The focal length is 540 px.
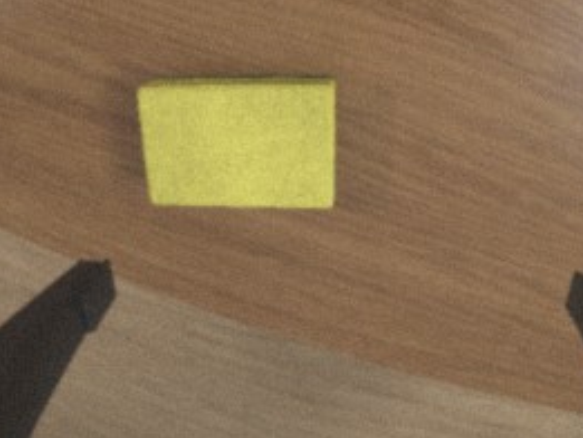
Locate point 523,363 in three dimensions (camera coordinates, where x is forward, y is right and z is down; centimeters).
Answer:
(35.5, 16.7, 10.7)

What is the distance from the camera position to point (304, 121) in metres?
0.266

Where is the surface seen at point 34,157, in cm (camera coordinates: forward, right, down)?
(32.6, -17.0, -3.8)

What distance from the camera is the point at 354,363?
1191 millimetres

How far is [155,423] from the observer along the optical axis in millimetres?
1372

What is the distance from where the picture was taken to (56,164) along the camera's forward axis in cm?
32.6

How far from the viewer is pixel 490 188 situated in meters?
0.299

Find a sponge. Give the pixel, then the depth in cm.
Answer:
[240, 139], 27.5 cm

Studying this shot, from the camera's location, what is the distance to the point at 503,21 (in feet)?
0.838

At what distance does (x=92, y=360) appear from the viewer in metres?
1.293

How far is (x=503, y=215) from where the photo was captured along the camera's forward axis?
30.6cm
